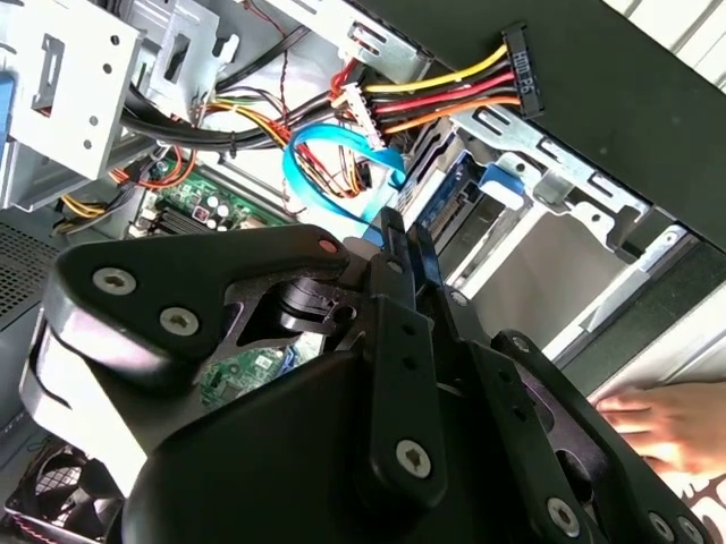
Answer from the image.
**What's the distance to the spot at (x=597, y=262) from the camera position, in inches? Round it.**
The depth is 8 in.

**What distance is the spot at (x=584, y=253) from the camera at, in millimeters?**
That's 216 mm.

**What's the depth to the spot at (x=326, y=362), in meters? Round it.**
Estimated at 0.09 m.

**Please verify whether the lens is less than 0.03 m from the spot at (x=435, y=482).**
No.

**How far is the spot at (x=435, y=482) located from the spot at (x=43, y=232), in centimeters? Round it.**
roughly 37 cm

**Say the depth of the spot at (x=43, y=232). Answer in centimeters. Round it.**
Roughly 33 cm.

